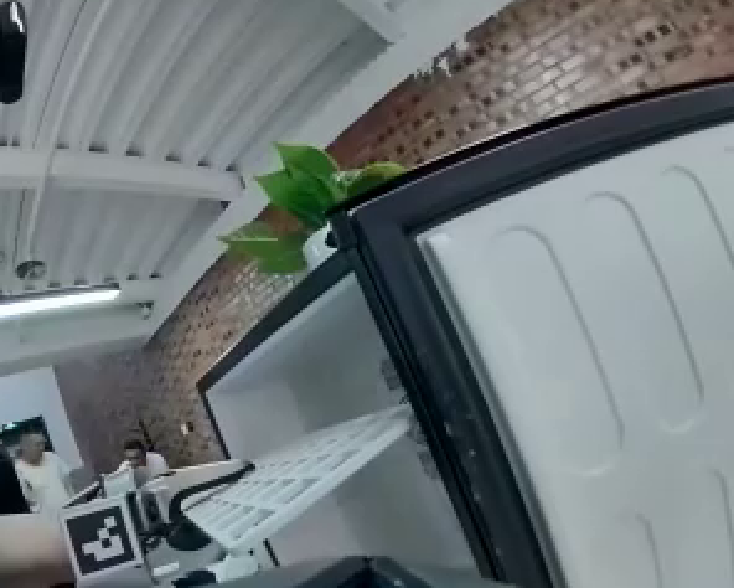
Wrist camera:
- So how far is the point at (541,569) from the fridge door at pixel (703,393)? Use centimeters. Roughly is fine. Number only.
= 13
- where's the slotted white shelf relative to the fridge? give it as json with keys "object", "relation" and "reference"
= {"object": "slotted white shelf", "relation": "in", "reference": "fridge"}
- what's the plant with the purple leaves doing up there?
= the plant's leaves are actually green, and it's just sitting on top of the open fridge.
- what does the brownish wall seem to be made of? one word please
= brick
